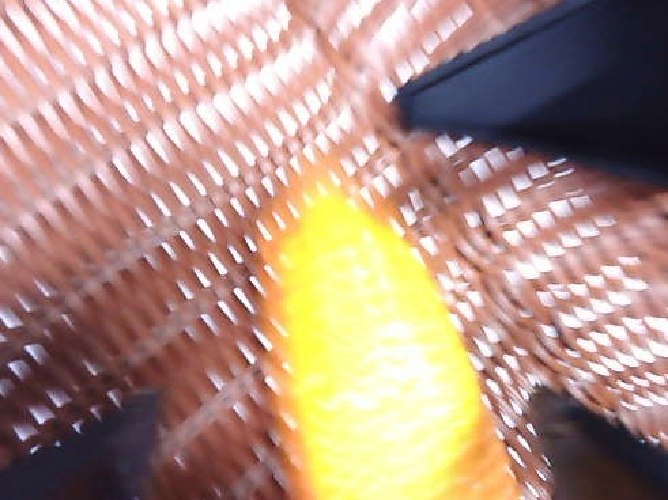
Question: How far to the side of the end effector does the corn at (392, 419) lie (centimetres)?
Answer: right by 0.7 cm

